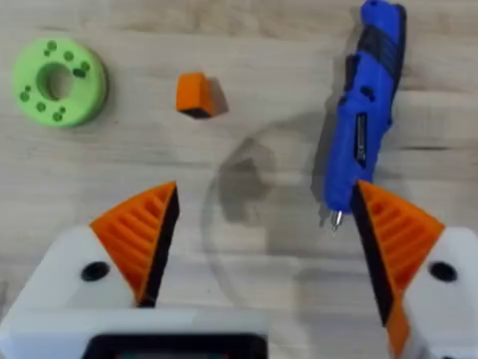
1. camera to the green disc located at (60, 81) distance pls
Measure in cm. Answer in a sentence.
In this image, the depth of the green disc located at (60, 81) is roughly 38.0 centimeters.
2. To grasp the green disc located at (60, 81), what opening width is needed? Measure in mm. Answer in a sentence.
The true width of the green disc located at (60, 81) is 92 millimeters.
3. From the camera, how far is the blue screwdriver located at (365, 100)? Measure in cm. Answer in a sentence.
The distance from the camera to the blue screwdriver located at (365, 100) is 34.0 centimeters.
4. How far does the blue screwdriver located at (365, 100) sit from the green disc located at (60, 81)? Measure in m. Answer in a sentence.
In the real scene, the green disc located at (60, 81) and the blue screwdriver located at (365, 100) are separated by 0.311 meters, point to point.
